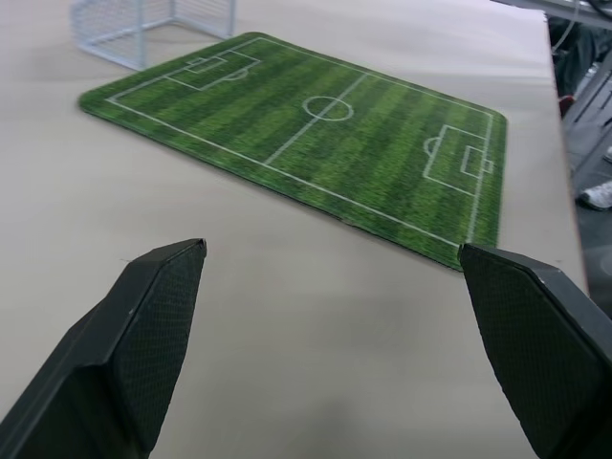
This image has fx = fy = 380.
I want to know how far the point at (179, 179) is from the camera. Report lengths in meters. -> Approximately 0.180 m.
I want to know how far the point at (520, 266) is from the camera. Report lengths in meters. -> Approximately 0.077 m.
I want to know how far the point at (461, 82) is from the camera. Report lengths in meters. -> Approximately 0.337 m.
I want to know how far the point at (117, 321) is from the camera. Report lengths in meters. -> Approximately 0.061 m.
